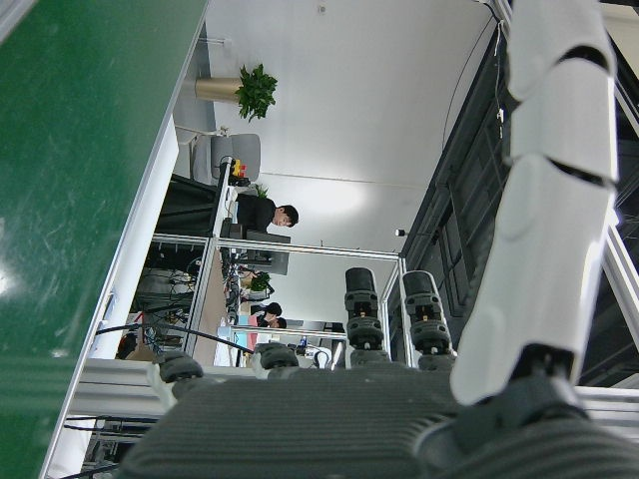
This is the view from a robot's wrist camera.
Q: distance between point <5, 461> and point <95, 134>?
A) 0.63 m B) 0.40 m C) 0.25 m D) 0.16 m

C) 0.25 m

How much extra depth does point <95, 134> have over point <17, 132>?
A) 0.10 m B) 0.05 m

A) 0.10 m

Depth reading at point <511, 345>?
A) 0.04 m B) 0.06 m C) 0.11 m

C) 0.11 m

I'd like to know which is nearer the camera: point <368, 324> or point <412, 419>.
A) point <412, 419> B) point <368, 324>

A) point <412, 419>

Work out how far point <564, 222> is from the camera's viewpoint.
A) 0.11 m B) 0.03 m C) 0.06 m D) 0.19 m

A) 0.11 m

What's the distance to point <5, 461> from the camera position?
A) 0.73 m B) 0.19 m C) 0.47 m D) 0.30 m

D) 0.30 m

